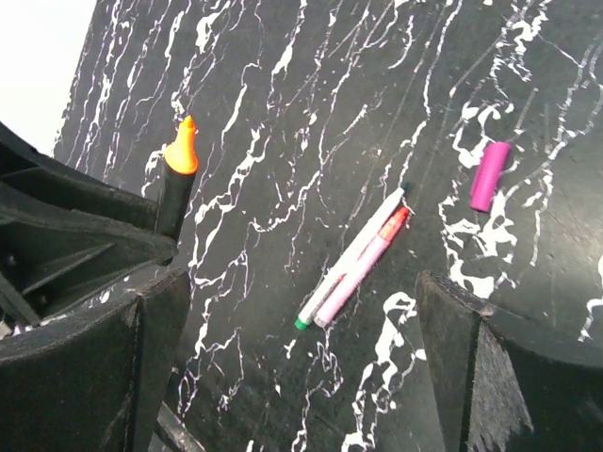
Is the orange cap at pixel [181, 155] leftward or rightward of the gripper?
Left
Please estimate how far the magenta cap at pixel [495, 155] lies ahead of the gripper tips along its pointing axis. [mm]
About 106mm
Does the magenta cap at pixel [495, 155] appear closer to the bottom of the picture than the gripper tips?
No
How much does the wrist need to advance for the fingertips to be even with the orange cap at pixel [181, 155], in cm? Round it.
About 9cm
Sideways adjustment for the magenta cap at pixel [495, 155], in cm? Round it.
Right 11cm
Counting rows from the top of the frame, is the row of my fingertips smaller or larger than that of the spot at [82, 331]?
Smaller
